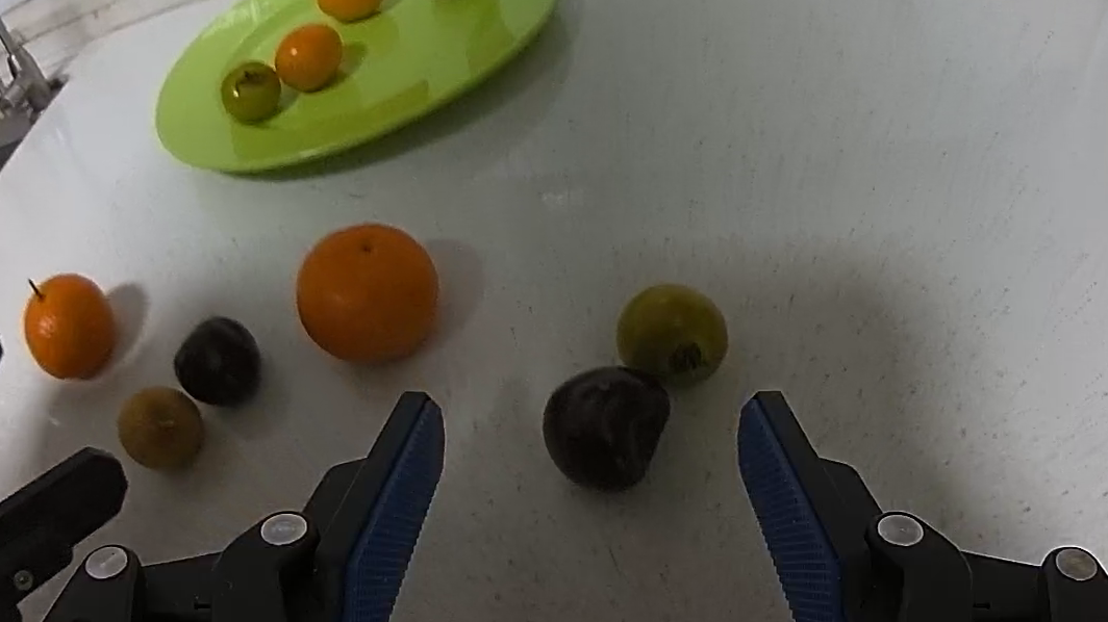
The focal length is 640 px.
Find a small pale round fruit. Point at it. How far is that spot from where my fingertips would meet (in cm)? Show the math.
Where the fingertips would meet: at (595, 408), depth ~ 12.9 cm
Small pale round fruit: at (671, 331), depth ~ 15.2 cm
Forward = object depth - fingertip depth = 15.2 - 12.9 = 2.3 cm
Right of the fingertips ~ 1.8 cm
Down from the fingertips ~ -1.3 cm
Distance = sqrt(forward**2 + right**2 + down**2) = sqrt(2.3**2 + 1.8**2 + (-1.3)**2) = 3.2 cm
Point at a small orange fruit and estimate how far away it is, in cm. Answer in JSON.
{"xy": [370, 279], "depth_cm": 16.3}
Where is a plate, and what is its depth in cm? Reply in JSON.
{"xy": [427, 49], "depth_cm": 28.9}
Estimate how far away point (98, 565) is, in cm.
5.8
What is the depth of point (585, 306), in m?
0.188
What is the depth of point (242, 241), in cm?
22.4
